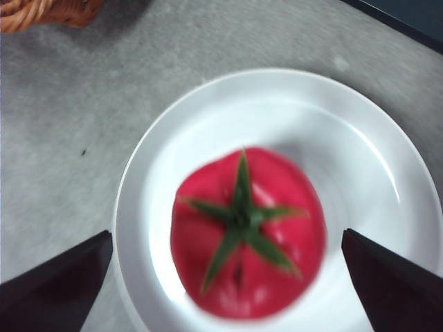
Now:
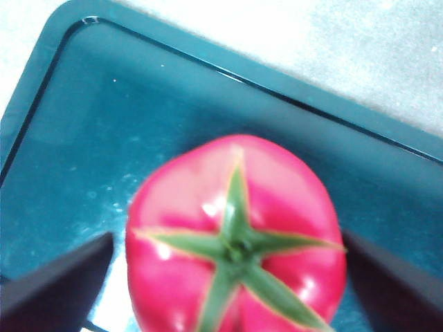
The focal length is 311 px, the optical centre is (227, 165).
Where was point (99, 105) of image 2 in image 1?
out of view
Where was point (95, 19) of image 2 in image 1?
out of view
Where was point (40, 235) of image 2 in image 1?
out of view
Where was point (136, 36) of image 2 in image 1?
out of view
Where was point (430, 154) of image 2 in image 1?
out of view
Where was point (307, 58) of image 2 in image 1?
out of view
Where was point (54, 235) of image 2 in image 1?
out of view
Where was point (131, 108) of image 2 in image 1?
out of view
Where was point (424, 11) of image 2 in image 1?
out of view
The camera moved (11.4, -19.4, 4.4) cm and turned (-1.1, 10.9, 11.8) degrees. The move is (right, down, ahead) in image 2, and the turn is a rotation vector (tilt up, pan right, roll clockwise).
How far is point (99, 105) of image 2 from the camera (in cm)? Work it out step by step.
Same point in image 1: out of view, so can't triangulate
Depth ~ 15.7 cm
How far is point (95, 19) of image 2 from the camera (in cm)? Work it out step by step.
Same point in image 1: out of view, so can't triangulate
Depth ~ 15.8 cm
